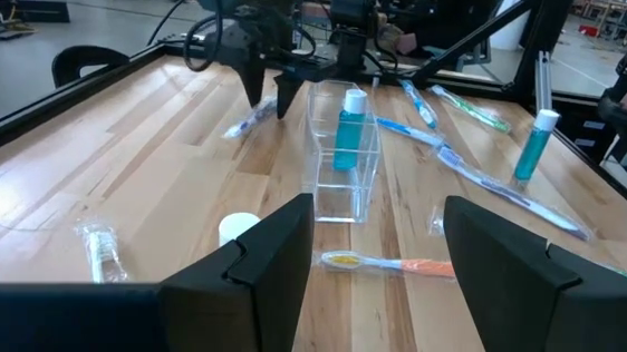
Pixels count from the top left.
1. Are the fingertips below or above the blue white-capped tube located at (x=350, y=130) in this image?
below
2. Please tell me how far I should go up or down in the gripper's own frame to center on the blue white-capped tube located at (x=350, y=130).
down by 5.5 cm
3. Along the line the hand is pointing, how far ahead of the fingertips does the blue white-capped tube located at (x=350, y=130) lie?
28.2 cm
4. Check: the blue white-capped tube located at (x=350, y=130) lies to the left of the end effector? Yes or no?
yes
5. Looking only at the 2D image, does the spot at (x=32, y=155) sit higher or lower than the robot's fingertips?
higher
